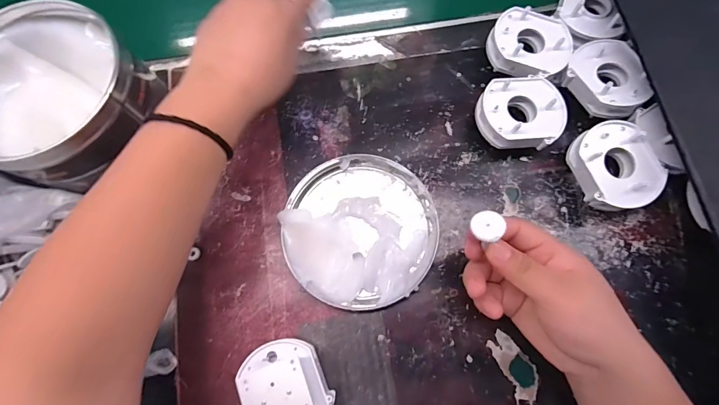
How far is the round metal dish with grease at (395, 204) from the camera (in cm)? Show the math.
Endpoints: (281, 234), (439, 233)
Actual size ≈ 13.3 cm
Size in the image = √((439 - 281)² + (234 - 233)²) = 158 px
Focal length ≈ 370 px
Depth = focal length · actual size / size in the image = 370 · 13.3 / 158 = 31.1 cm
